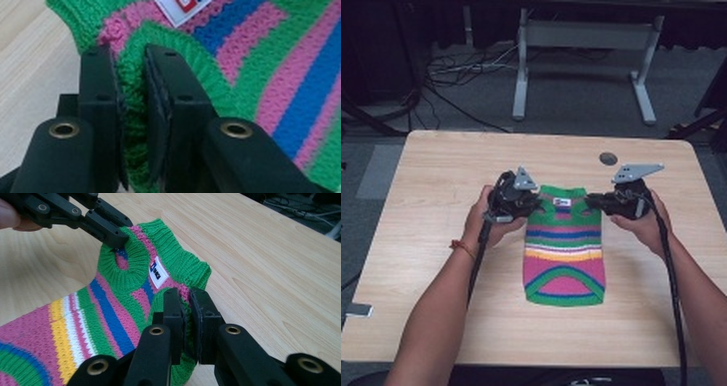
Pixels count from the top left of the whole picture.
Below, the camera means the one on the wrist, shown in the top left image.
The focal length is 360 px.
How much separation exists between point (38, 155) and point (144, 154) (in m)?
0.041

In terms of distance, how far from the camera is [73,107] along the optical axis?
0.090m

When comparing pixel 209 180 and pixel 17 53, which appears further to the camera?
pixel 17 53

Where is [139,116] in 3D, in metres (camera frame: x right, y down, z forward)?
(-0.009, 0.006, 0.102)

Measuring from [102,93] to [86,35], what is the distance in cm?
2.7

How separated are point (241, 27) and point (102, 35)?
81 mm

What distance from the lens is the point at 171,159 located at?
3.26 inches

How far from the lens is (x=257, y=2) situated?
16.3cm

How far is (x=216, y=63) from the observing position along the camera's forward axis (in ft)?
0.511

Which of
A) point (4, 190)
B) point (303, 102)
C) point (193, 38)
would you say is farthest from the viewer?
point (303, 102)

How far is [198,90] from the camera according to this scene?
3.35 inches

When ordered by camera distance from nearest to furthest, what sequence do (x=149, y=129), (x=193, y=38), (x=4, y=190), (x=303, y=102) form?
1. (x=4, y=190)
2. (x=149, y=129)
3. (x=193, y=38)
4. (x=303, y=102)

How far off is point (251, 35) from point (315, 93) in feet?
0.131

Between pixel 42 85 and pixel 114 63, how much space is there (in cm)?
9.6

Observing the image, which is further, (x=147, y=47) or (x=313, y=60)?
(x=313, y=60)

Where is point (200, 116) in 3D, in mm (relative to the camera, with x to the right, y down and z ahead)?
(6, 4, 80)

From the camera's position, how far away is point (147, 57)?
0.103 m

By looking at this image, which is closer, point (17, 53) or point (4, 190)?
point (4, 190)

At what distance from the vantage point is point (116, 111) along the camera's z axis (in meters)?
0.080

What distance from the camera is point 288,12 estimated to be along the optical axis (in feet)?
0.590

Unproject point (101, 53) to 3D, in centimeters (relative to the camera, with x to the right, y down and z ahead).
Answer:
(-1.9, -1.2, 9.8)

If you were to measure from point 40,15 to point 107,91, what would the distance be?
0.469 feet

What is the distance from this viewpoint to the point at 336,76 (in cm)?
18.4
